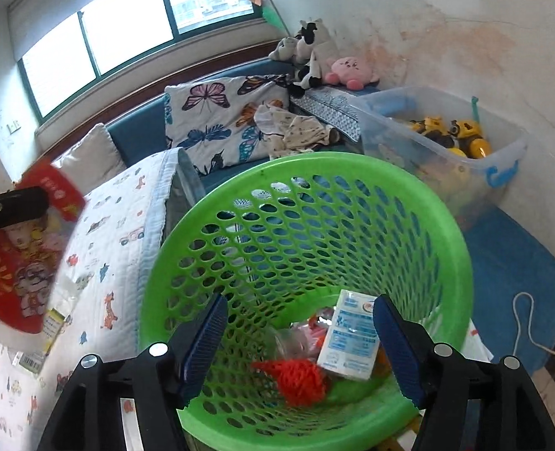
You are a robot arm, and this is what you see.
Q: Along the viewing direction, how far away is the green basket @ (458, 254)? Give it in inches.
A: 5.4 inches
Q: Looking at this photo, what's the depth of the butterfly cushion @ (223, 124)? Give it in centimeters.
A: 106.0 centimeters
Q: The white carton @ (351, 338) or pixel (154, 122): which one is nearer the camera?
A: the white carton @ (351, 338)
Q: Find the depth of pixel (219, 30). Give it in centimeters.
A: 145.6 centimeters
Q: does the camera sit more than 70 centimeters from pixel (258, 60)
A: yes
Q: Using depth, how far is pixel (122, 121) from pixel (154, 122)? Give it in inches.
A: 7.1 inches
